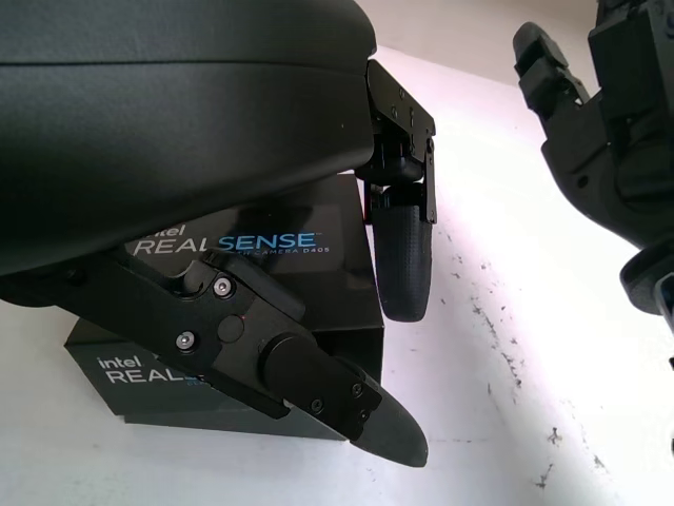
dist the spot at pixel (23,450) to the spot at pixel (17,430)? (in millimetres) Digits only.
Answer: 8
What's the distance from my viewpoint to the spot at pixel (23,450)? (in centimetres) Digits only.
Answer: 14.2
